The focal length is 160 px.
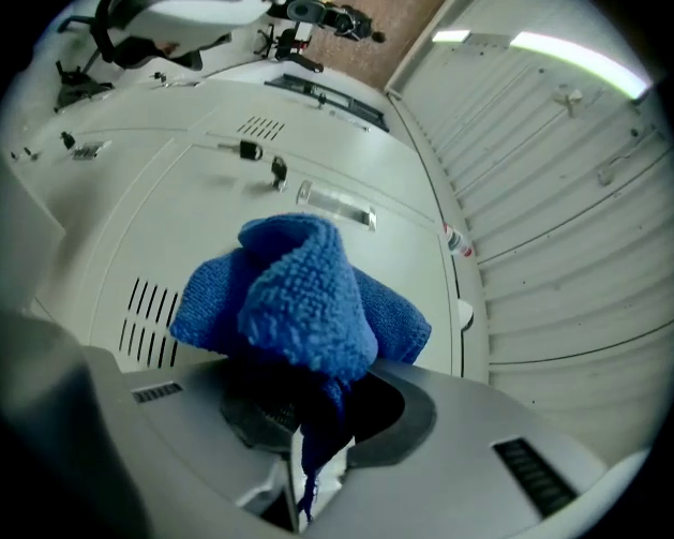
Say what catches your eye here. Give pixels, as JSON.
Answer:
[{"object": "cloth", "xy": [294, 296]}]

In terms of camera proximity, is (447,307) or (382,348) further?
(447,307)

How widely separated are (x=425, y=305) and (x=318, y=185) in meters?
0.212

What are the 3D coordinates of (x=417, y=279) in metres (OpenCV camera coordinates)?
(0.110, 0.014, 0.209)

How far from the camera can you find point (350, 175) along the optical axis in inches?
8.83

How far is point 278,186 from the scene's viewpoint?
16.5cm

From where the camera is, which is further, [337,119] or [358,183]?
[337,119]

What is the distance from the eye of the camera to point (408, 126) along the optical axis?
5.795ft

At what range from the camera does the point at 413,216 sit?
254 millimetres

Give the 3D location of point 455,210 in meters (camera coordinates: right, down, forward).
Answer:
(1.053, -0.515, 1.198)

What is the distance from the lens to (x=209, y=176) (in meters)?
0.138

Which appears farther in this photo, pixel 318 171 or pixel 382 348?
pixel 318 171

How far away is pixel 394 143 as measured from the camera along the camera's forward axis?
35.5 centimetres

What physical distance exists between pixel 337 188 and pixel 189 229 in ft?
0.585

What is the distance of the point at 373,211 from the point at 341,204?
0.049m

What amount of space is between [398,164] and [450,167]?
1.690 metres

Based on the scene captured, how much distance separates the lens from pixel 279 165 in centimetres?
14.3

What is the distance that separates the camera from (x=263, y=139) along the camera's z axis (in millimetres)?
183
